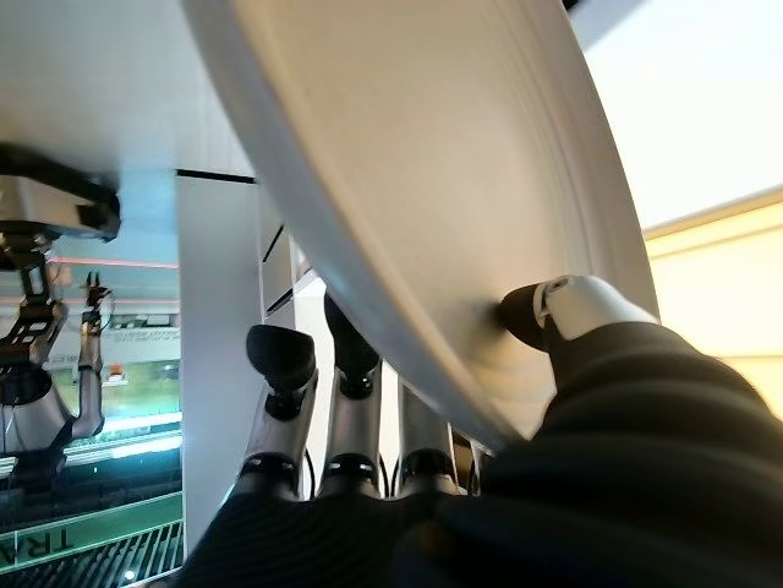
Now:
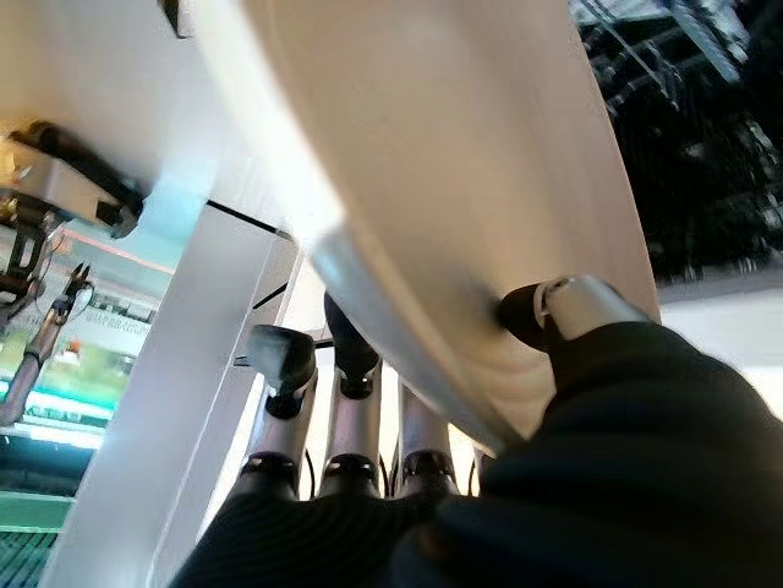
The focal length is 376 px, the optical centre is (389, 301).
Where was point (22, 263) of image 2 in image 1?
[37, 291]
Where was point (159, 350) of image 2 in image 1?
[196, 326]
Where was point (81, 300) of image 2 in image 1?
[104, 312]
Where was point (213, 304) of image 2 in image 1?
[225, 269]
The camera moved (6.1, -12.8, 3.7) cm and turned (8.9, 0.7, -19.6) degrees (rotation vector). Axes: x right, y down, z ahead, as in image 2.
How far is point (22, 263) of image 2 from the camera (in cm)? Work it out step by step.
Match in image 1: (37, 291)
Lens distortion: small
Corrected for the turn = (37, 291) rotated by (-8.9, -0.7, 19.6) degrees = (48, 230)
Shift in y = 230 − 263 = -33 px
Pixels from centre = 230 − 301 = -71 px
Depth = (focal length × move down − pixels from centre × move ahead) / shift = (376 × (-12.8) − (-71) × 3.7) / (-33) = (-4812.8 − (-262.7)) / (-33) = -4550.1 / (-33) = 137.9 cm
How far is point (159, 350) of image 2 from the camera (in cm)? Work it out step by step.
Match in image 1: (196, 326)
Lens distortion: small
Corrected for the turn = (196, 326) rotated by (-8.9, -0.7, 19.6) degrees = (181, 316)
Shift in y = 316 − 350 = -34 px
Pixels from centre = 316 − 301 = 15 px
Depth = (focal length × move down − pixels from centre × move ahead) / shift = (376 × (-12.8) − 15 × 3.7) / (-34) = (-4812.8 − 55.5) / (-34) = -4868.3 / (-34) = 143.2 cm
